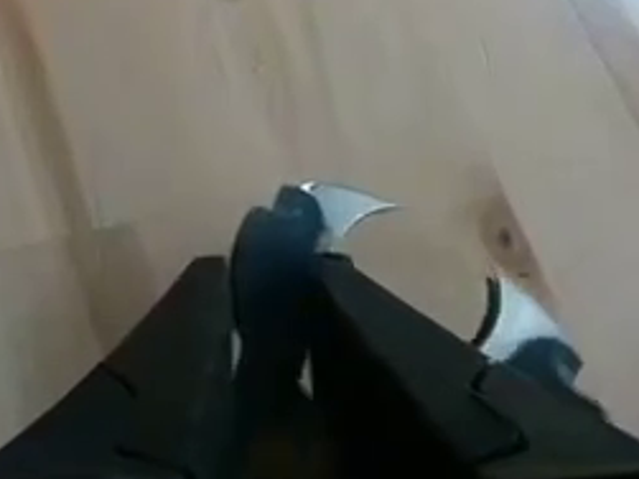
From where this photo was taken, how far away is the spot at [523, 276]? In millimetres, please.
147
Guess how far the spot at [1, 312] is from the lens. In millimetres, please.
121
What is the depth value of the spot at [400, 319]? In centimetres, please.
8.8
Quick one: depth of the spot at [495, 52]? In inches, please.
6.3
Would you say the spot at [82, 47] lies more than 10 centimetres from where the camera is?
Yep
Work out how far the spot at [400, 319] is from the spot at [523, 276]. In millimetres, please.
64
